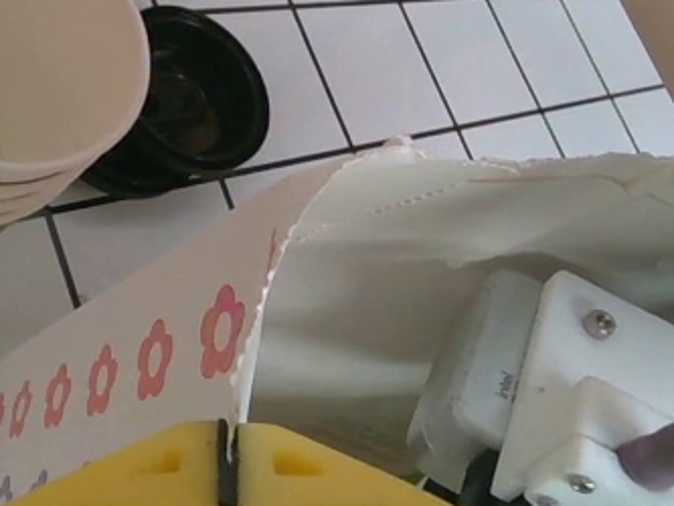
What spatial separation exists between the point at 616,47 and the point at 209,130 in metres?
0.46

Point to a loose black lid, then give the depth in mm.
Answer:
(191, 96), 399 mm

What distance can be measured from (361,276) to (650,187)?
6.1 cm

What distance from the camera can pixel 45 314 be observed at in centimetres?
34.2

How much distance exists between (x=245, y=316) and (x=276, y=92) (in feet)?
1.21

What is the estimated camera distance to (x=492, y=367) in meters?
0.15

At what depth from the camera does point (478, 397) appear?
0.489ft

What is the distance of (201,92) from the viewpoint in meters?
0.41

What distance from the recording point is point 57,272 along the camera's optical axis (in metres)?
0.35

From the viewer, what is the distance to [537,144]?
603 millimetres

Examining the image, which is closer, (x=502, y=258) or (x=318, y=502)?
(x=318, y=502)

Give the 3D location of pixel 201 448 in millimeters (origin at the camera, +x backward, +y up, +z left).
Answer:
(-85, -20, 14)

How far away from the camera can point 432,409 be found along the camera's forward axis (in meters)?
0.16

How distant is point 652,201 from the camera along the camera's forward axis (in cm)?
16.8

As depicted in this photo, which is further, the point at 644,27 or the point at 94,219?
the point at 644,27

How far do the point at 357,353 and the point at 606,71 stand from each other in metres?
0.57

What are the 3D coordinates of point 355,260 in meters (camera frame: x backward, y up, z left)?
(-0.179, -0.001, -0.004)

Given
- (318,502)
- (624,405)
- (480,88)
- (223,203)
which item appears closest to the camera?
(318,502)
